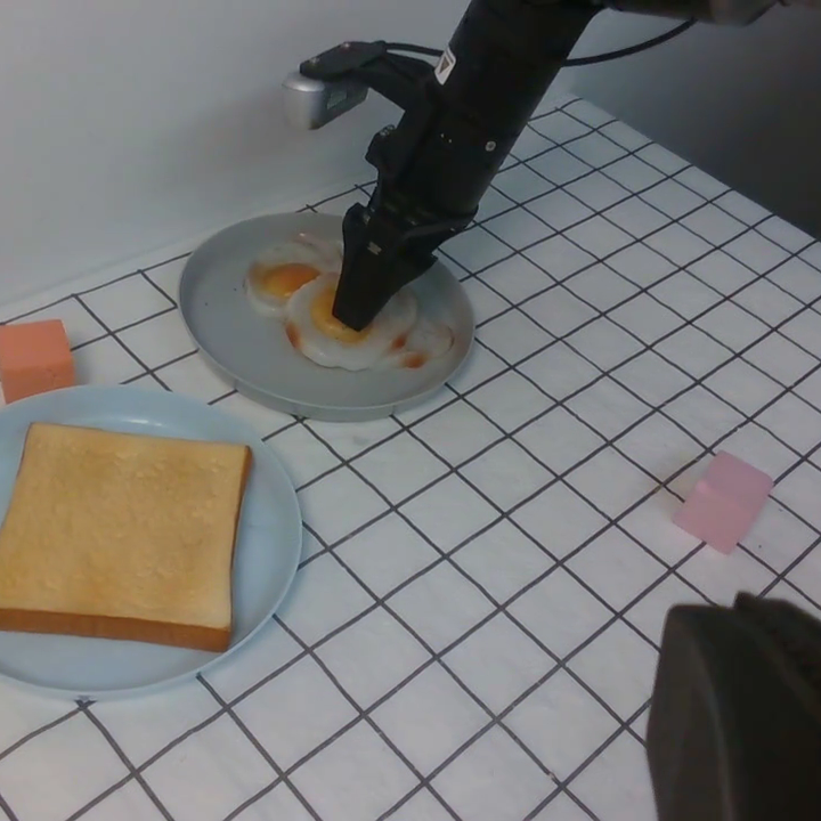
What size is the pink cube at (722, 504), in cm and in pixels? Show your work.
Real size ≈ 4.9 cm
Endpoints: (700, 539), (748, 464)
Apparent size = √((748 − 700)² + (539 − 464)²) = 89 px
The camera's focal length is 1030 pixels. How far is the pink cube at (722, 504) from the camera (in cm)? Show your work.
Distance from the camera = focal length × real size ÷ apparent size = 1030 × 4.9 ÷ 89 = 56.7 cm
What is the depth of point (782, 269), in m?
0.793
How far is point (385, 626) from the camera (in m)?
0.508
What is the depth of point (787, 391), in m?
0.684
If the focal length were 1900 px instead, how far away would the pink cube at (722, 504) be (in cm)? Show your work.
Distance from the camera = focal length × real size ÷ apparent size = 1900 × 4.9 ÷ 89 = 104.6 cm
